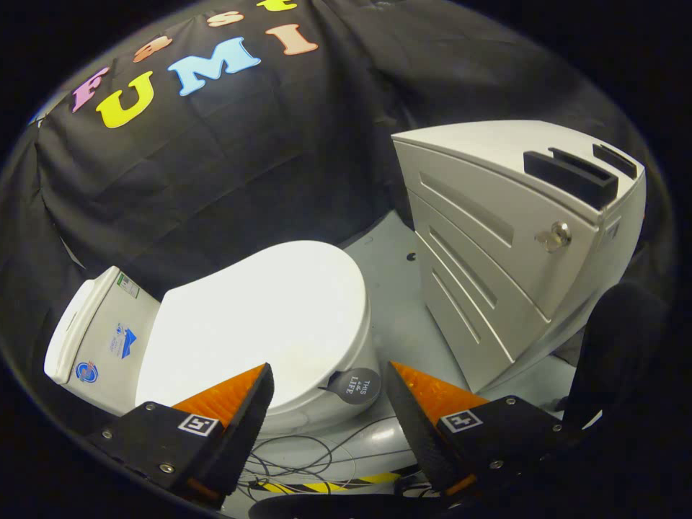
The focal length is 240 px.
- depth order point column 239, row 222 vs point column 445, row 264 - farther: point column 239, row 222
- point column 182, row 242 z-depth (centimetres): 82.6
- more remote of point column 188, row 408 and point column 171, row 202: point column 171, row 202
